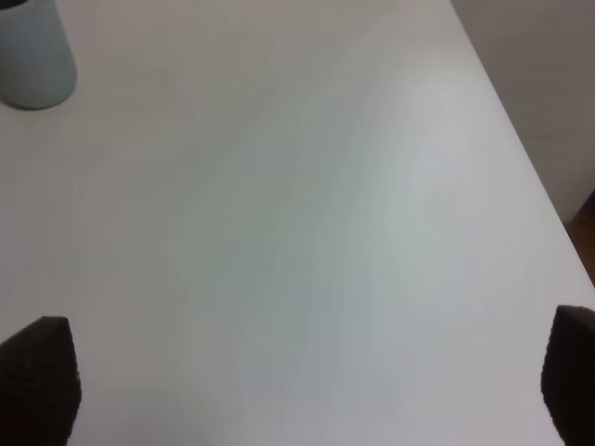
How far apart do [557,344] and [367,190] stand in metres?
0.28

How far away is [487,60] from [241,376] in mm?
480

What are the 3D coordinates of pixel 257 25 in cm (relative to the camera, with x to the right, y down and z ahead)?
(-3.5, -18.5, 51.9)

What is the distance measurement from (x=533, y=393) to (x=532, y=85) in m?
0.46

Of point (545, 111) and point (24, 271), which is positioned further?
point (545, 111)

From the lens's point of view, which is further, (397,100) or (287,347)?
(397,100)

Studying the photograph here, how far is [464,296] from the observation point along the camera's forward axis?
0.34 metres

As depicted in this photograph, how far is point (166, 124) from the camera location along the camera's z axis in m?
0.43

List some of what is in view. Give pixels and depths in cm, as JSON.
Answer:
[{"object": "teal cup", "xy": [33, 52], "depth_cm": 39.1}]

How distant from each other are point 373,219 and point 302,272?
6.6cm

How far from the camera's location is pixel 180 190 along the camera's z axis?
0.39 m

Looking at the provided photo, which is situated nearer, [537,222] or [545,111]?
[537,222]

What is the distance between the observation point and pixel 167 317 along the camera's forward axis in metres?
0.32

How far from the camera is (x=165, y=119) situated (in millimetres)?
431

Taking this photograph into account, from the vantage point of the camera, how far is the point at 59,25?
1.337 feet

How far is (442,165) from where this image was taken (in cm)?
41.5

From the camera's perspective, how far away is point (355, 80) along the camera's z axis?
18.68 inches

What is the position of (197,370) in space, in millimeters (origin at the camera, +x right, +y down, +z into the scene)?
(-53, 78, 305)
